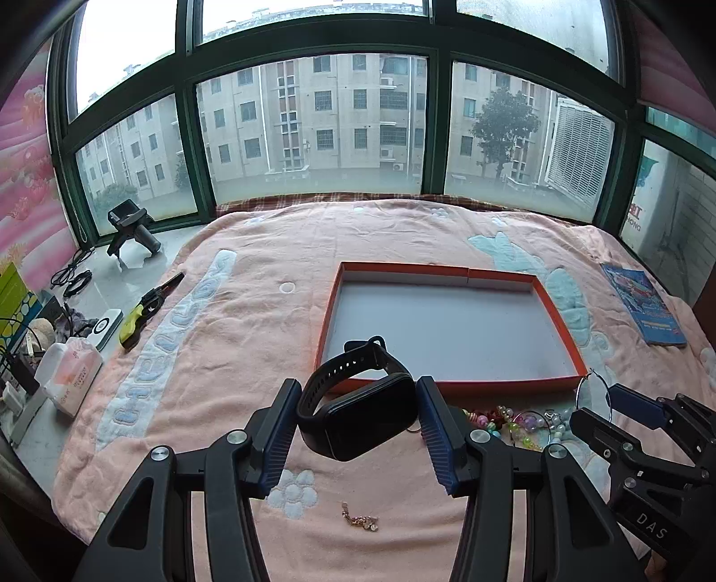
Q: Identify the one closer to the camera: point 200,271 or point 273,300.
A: point 273,300
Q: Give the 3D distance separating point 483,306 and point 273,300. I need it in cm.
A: 29
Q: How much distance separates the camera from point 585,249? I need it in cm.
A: 47
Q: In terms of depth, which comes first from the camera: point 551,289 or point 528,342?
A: point 528,342
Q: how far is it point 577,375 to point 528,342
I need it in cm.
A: 9
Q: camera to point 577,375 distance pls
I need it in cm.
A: 22
